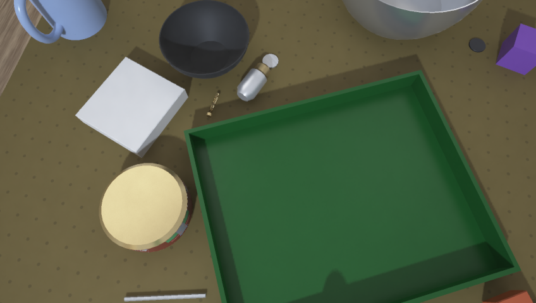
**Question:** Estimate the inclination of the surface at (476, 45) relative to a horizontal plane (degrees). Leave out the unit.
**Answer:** 0

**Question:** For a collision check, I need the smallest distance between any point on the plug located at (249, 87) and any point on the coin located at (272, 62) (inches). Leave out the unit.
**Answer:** 0.3

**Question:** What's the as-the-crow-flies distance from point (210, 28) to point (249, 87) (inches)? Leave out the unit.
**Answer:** 4.0

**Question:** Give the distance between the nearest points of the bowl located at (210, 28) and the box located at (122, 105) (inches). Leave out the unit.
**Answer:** 0.6

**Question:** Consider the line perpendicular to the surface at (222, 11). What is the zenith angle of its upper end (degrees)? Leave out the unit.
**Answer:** 69

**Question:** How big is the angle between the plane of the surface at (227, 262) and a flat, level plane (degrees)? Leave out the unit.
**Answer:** 0

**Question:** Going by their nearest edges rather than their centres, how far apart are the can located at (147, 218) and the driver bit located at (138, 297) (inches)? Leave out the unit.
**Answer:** 1.6

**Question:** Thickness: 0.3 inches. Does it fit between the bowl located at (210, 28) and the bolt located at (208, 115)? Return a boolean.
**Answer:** True

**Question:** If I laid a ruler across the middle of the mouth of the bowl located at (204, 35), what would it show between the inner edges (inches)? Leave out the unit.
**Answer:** 3.9

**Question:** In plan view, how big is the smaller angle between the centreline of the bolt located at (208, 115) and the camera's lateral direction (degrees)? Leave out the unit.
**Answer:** 72

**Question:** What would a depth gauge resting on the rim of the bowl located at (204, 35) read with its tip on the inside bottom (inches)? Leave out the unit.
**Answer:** 1.5

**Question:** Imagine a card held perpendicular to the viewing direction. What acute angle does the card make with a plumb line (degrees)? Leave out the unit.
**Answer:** 70

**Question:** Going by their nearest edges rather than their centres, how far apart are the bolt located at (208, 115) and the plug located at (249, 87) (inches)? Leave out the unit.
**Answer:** 0.9

